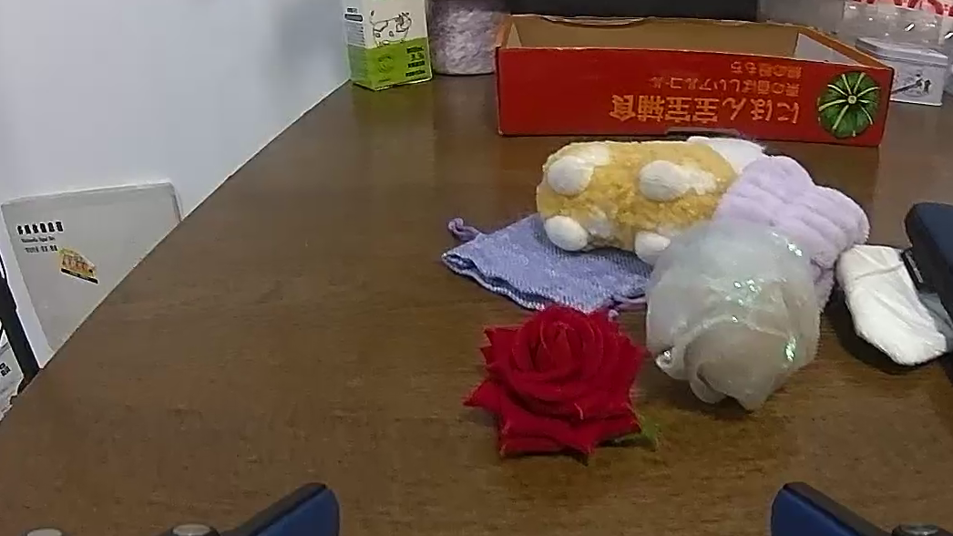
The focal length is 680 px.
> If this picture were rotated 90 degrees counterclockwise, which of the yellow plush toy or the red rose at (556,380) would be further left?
the yellow plush toy
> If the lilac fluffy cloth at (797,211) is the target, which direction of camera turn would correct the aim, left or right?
right
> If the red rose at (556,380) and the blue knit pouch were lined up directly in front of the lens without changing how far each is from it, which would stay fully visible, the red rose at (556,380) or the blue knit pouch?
the red rose
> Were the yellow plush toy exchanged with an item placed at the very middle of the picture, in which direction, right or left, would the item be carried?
right
